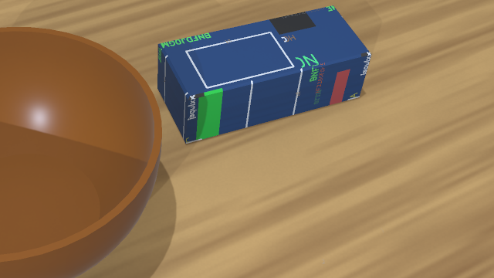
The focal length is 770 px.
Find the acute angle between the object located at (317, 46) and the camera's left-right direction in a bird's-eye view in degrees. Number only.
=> 24
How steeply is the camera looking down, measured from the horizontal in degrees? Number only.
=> 48
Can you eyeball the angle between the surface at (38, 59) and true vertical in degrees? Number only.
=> 9
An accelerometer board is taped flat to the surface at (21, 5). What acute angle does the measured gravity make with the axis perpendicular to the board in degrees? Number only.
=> 0
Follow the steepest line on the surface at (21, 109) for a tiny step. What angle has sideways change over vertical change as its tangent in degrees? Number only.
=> 33
